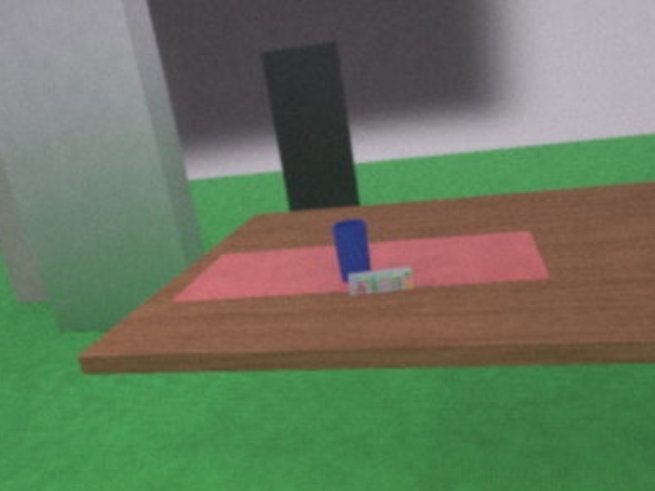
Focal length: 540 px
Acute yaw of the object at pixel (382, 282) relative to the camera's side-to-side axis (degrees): 4
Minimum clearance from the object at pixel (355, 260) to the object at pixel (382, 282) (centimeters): 1.5
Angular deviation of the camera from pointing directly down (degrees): 72
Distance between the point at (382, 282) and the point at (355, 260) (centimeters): 6.1
